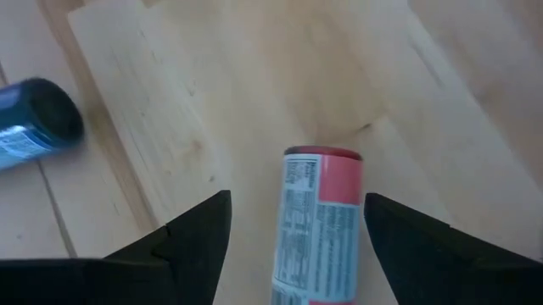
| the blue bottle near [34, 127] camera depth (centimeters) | 12 |
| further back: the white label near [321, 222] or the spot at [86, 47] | spot at [86, 47] |
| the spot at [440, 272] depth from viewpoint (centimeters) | 7 |
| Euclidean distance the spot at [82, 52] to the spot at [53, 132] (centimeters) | 6 |
